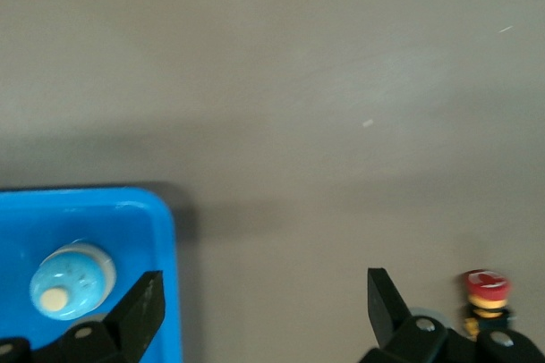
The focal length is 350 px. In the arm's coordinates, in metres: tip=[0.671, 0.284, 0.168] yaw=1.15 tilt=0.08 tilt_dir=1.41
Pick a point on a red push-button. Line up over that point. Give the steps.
Red push-button: pixel (485, 291)
Where the gripper would land: (262, 193)
Gap right in the image: about 0.218 m
Gap up in the image: about -0.100 m
Image right, in the arm's axes = (cos(yaw), sin(yaw)) = (cos(1.15), sin(1.15)) = (0.408, 0.913)
Image up, in the arm's axes = (-sin(yaw), cos(yaw)) = (-0.913, 0.408)
Move = gap right * image right + gap up * image up = 0.218 * (0.408, 0.913) + (-0.100) * (-0.913, 0.408) = (0.180, 0.158) m
Goal = tip + move = (0.671, 0.284) + (0.180, 0.158) = (0.851, 0.442) m
Distance to move = sqrt(0.180^2 + 0.158^2) = 0.240 m
Lined up already (within 0.02 m)? 0.240 >= 0.02, so no
